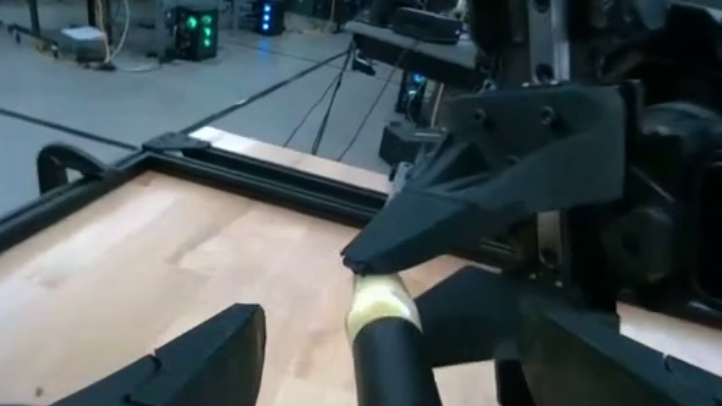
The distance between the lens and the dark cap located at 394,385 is 7.7 centimetres.
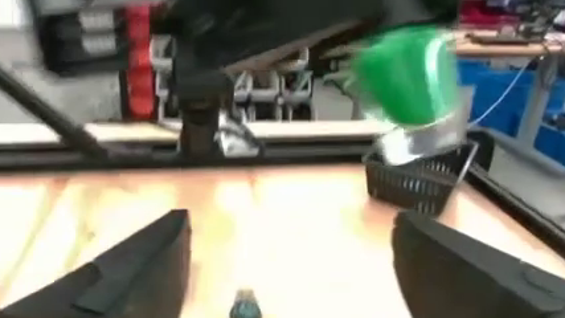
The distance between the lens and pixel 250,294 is 36.1 centimetres.
